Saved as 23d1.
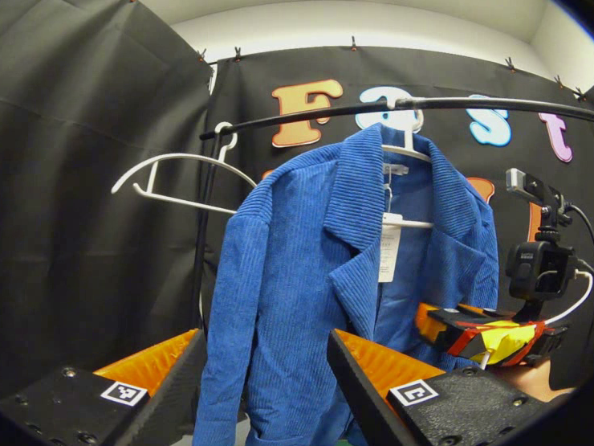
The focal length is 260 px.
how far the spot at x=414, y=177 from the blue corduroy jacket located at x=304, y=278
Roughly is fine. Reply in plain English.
Best guess: 20 centimetres.
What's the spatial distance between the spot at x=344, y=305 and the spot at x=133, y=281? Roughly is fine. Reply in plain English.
approx 69 centimetres
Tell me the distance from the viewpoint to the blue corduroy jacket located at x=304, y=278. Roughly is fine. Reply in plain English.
24 centimetres or so.
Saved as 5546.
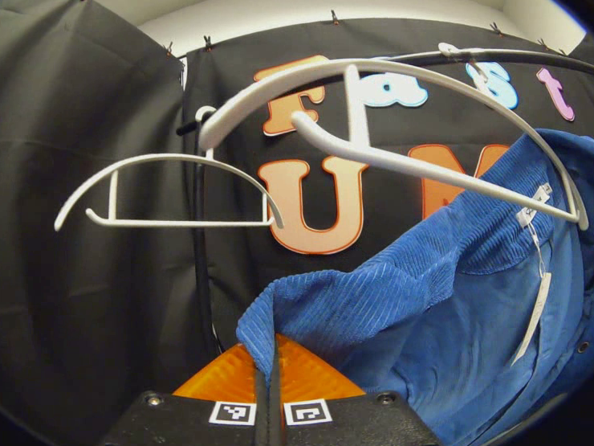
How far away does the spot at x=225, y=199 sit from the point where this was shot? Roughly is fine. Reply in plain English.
It's about 82 centimetres away.
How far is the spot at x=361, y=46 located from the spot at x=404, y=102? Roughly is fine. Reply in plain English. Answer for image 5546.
About 30 centimetres.
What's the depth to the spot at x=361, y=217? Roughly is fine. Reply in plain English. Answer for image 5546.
67 centimetres from the camera.
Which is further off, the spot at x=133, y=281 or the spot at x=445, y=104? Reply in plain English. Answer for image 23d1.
The spot at x=133, y=281, by depth.
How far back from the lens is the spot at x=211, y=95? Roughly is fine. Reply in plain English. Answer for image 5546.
Looks like 77 centimetres.
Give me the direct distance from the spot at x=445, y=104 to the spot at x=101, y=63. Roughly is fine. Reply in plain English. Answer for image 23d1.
It's about 80 centimetres.
